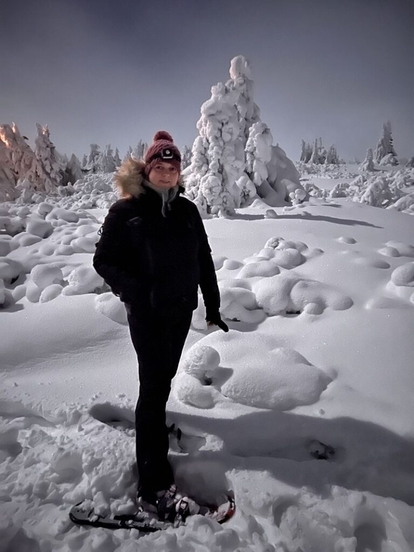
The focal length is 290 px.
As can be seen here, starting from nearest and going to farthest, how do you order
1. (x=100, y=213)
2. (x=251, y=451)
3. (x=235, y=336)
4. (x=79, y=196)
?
(x=251, y=451)
(x=235, y=336)
(x=100, y=213)
(x=79, y=196)

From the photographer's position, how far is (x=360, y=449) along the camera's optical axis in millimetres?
2111

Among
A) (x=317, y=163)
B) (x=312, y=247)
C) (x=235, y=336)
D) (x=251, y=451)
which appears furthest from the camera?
(x=317, y=163)

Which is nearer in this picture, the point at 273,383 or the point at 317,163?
the point at 273,383

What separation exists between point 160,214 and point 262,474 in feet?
6.18

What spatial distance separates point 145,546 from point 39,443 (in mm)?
1178

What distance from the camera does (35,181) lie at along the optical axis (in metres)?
22.2

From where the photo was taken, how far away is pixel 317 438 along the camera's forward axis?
2.27 metres

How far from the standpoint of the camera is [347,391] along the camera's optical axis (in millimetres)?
2627

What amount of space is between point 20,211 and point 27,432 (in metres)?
11.7

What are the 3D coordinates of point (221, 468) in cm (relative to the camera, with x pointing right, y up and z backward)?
(10, -136, -203)

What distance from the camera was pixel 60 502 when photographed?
1.80m

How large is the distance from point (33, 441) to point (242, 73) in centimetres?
1695

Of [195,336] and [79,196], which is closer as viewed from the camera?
[195,336]

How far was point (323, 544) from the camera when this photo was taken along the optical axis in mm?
1554

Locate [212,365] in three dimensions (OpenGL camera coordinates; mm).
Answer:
(51, -880, -2824)

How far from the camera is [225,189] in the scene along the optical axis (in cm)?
1253

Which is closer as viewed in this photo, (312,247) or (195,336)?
(195,336)

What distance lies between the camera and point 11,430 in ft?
7.56

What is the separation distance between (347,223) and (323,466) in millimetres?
8300

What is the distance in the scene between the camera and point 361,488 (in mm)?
1856

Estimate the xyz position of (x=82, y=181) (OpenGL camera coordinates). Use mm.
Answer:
(-10650, 8063, -24547)

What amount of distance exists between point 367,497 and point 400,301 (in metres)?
2.85
